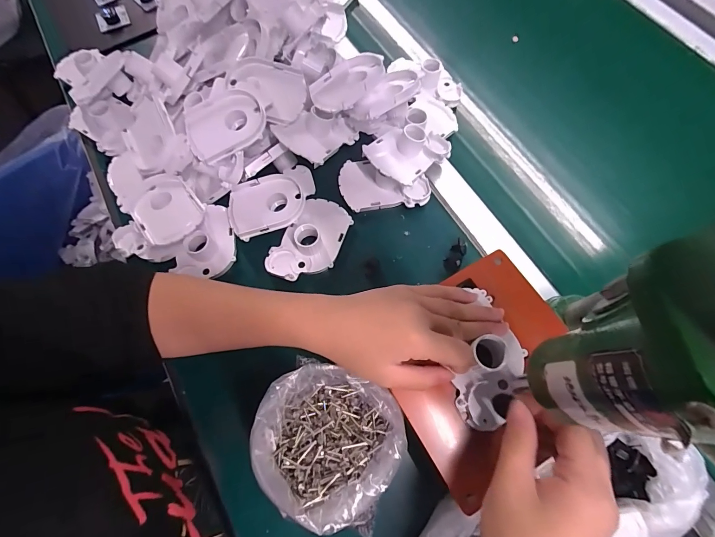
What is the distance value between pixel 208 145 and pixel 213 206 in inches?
2.70

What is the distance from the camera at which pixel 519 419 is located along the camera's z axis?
8.69 inches

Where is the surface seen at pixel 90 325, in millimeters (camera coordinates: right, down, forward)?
(-201, 43, 262)

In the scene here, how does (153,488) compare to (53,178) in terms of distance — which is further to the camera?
(53,178)

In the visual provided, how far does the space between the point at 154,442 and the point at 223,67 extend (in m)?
0.37

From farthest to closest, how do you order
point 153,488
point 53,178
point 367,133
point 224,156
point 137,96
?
point 53,178
point 137,96
point 367,133
point 224,156
point 153,488

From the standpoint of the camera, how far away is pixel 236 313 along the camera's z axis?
0.929ft

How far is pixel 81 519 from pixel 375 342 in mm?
190

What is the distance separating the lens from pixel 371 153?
1.281 feet

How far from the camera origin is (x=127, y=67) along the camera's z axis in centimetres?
43.8

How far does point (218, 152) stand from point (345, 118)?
15.8 centimetres

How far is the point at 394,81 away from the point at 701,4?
1.749 feet

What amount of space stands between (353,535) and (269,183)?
0.35m

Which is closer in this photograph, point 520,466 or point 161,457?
point 520,466

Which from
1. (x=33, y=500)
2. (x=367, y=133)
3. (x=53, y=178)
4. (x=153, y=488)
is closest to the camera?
(x=33, y=500)

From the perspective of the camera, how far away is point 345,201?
404mm

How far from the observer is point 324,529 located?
22.7 centimetres

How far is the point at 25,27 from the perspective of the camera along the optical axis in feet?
2.62

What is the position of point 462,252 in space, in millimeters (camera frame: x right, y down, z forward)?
(114, -18, 379)

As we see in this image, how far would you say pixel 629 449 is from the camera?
29.7 cm

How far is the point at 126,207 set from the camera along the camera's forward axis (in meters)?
0.38

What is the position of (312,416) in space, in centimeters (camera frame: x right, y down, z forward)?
(-3.5, 11.4, 26.8)

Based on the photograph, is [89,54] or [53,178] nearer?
[89,54]
